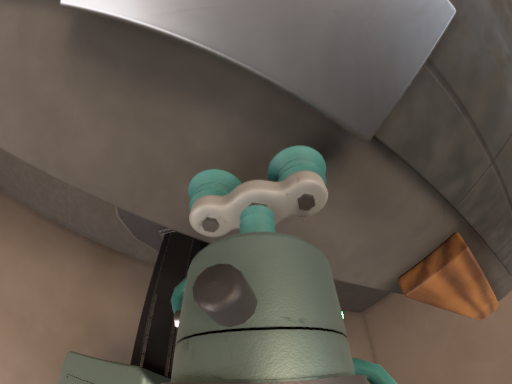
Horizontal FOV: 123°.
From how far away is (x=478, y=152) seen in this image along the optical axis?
0.473ft

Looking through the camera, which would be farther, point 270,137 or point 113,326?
point 113,326

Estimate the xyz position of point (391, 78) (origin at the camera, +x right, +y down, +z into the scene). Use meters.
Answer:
(0.072, -0.061, 0.103)

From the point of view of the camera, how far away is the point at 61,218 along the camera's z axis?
122.8cm

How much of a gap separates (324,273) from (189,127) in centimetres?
11.6

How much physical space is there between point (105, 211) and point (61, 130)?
1300 millimetres

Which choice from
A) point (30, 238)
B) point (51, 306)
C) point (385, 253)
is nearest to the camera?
point (385, 253)

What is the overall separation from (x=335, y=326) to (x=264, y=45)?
0.112 metres

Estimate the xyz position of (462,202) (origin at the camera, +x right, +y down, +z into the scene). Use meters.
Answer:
(0.210, 0.011, 0.179)

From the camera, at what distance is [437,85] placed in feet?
0.378

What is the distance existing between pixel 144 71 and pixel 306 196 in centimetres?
11.4

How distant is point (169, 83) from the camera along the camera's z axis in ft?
0.401

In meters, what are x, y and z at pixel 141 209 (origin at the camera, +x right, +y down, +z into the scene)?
(-0.093, 0.014, 0.178)

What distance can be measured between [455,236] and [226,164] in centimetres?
26.9

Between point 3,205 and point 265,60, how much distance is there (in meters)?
2.043

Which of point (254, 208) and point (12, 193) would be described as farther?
point (12, 193)

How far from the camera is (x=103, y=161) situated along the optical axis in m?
0.150

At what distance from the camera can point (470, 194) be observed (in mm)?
173

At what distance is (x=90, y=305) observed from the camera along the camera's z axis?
3.414 feet

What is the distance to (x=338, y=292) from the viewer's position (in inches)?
70.35

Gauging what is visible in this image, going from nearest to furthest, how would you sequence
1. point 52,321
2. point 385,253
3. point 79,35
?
point 79,35
point 385,253
point 52,321

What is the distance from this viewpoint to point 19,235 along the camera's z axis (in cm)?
99.9

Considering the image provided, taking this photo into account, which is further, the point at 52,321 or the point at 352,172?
the point at 52,321
